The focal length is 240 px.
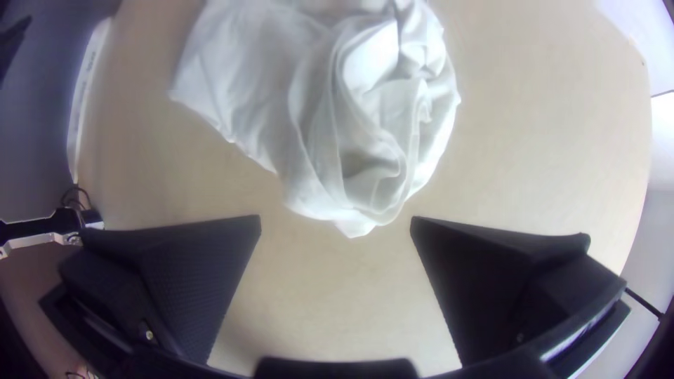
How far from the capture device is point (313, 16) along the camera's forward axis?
0.161m

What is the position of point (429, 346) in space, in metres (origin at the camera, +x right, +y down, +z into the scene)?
(0.096, 0.195, 0.185)

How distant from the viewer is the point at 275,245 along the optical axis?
22.3 cm

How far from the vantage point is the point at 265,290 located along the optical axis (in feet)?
0.751

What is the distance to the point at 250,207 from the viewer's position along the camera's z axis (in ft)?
0.753

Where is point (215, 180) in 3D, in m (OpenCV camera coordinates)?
(-0.134, 0.021, 0.241)

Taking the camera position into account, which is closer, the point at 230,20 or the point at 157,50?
the point at 230,20

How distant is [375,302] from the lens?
19.9 cm

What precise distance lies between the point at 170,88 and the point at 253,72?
19.3cm

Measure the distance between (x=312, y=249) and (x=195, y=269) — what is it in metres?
0.165

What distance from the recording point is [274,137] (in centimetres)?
16.1

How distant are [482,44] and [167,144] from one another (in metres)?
0.381

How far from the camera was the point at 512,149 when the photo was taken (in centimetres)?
17.0

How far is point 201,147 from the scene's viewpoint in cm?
24.4

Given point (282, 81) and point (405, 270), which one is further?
point (405, 270)

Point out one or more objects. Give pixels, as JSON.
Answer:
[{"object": "pale strip", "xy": [85, 88]}]

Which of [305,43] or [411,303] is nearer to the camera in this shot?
[305,43]

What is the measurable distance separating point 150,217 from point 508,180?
0.455m
